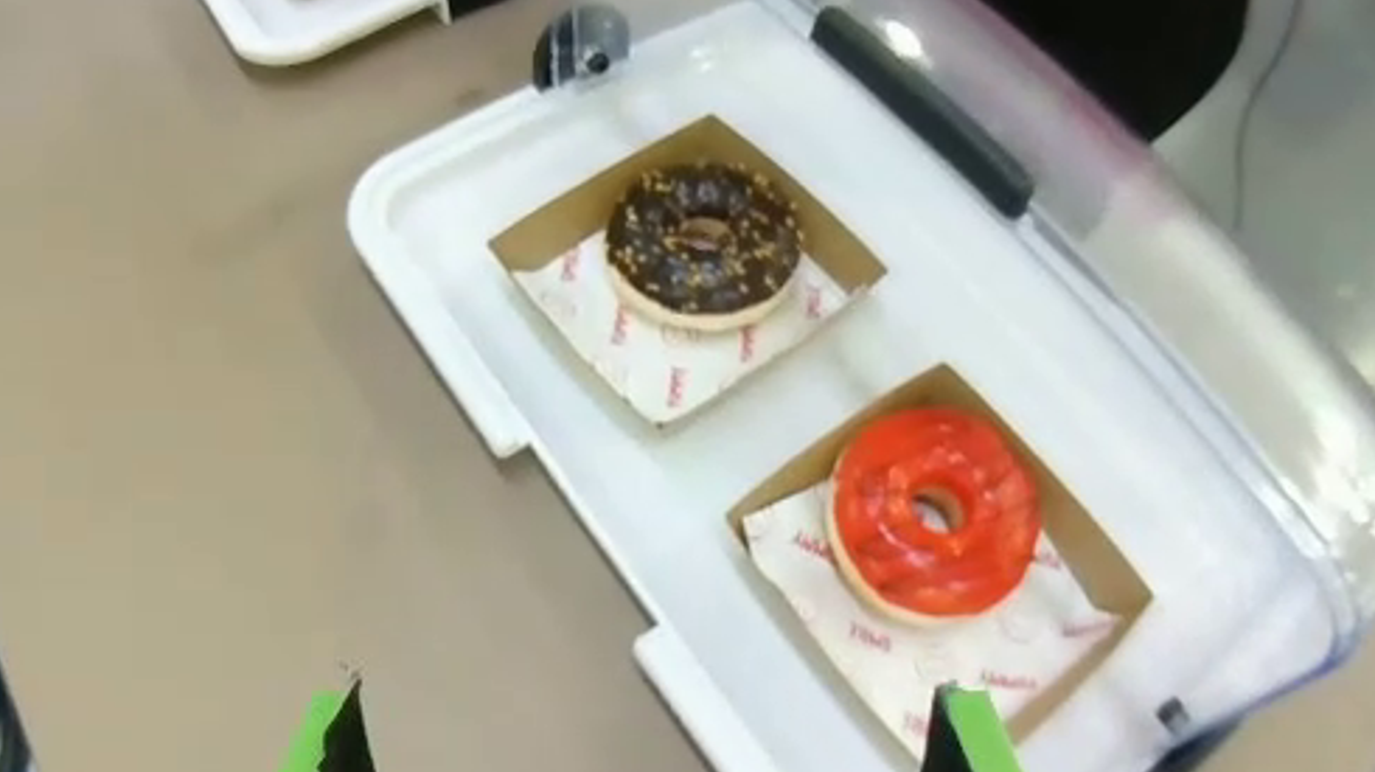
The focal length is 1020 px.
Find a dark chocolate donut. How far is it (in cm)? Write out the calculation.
Pixel: (702, 240)
Opposite edges: (607, 238), (801, 238)
Span in pixels = 801 − 607 = 194 px
True span ≈ 9.2 cm
Distance from the camera = focal length × true span ÷ span in pixels = 1020 × 9.2 ÷ 194 = 48.4 cm
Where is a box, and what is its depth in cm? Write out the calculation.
Pixel: (629, 352)
Opposite edges: (570, 350), (795, 177)
Span in pixels = √((795 − 570)² + (350 − 177)²) = 284 px
True span ≈ 14.0 cm
Distance from the camera = focal length × true span ÷ span in pixels = 1020 × 14.0 ÷ 284 = 50.3 cm
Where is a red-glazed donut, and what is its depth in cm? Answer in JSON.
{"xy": [921, 464], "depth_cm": 41.3}
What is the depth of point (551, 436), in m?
0.451
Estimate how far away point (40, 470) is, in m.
0.451
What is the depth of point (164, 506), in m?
0.443
